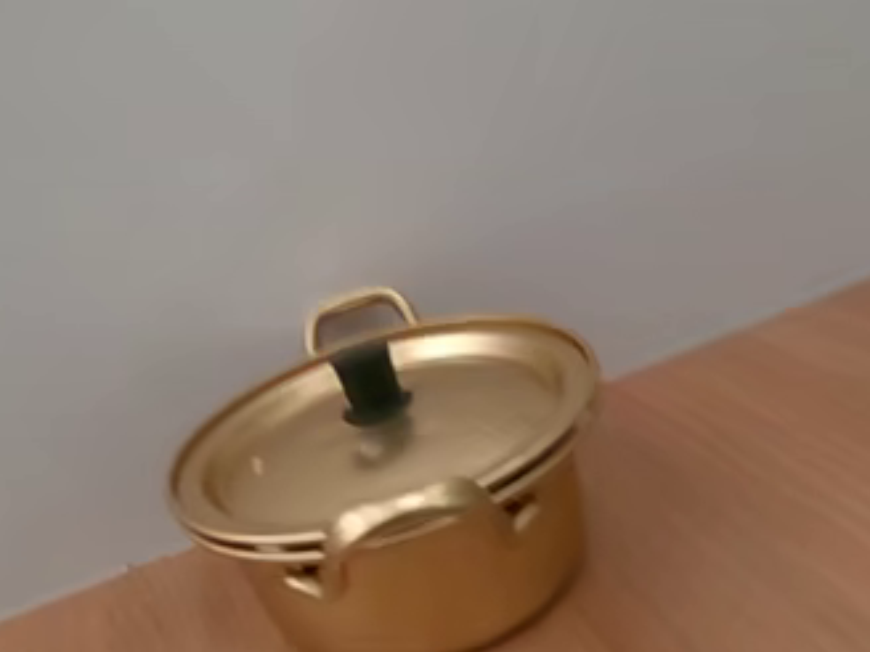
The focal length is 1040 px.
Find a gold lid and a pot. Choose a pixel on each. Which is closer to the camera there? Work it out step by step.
Gold lid: at (274, 467), depth ≈ 38.8 cm
Pot: at (375, 523), depth ≈ 30.1 cm
Comparison: 30.1 < 38.8
Closer: pot
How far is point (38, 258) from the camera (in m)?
0.433
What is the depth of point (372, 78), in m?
0.451
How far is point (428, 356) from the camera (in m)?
0.450
